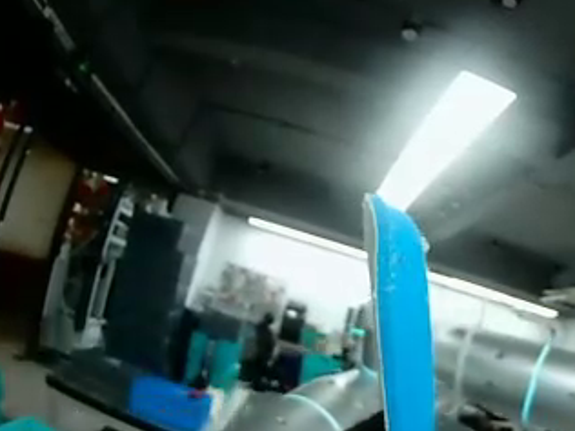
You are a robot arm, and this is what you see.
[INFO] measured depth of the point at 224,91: 3.79 metres
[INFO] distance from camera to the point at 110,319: 1.80 metres
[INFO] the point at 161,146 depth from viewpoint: 4.55 metres
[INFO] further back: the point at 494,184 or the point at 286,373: The point at 286,373
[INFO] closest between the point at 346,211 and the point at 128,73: The point at 128,73
